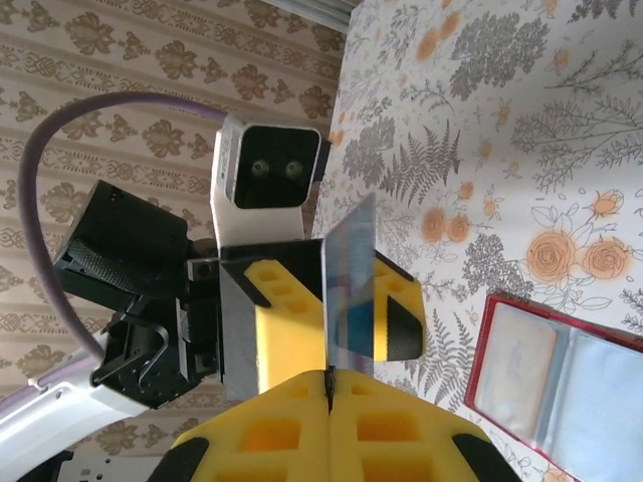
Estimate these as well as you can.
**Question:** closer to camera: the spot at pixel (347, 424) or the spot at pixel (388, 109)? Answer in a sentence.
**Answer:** Pretty sure it's the spot at pixel (347, 424).

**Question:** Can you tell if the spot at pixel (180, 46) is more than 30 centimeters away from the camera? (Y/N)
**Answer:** Y

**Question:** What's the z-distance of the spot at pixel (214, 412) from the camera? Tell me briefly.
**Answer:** 79.5 centimeters.

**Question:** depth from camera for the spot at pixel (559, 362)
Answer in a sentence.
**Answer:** I'd say 27.7 centimeters.

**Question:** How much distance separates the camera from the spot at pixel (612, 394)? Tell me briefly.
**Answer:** Looks like 24.4 centimeters.

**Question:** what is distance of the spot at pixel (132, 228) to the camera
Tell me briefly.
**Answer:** Looks like 22.5 centimeters.

